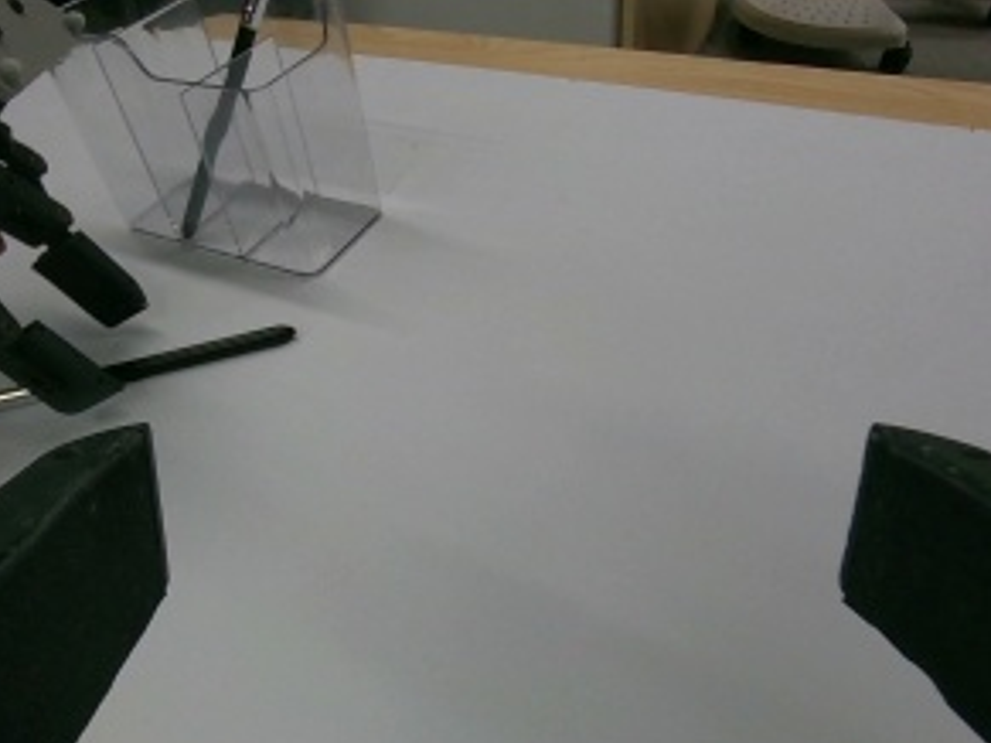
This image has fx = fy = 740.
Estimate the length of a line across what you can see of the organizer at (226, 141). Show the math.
Real size: about 13.1 cm
Edges: (83, 136), (366, 136)
Size in pixels = 366 - 83 = 283 px
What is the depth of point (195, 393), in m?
0.287
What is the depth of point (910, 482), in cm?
8.2
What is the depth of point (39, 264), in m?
0.292
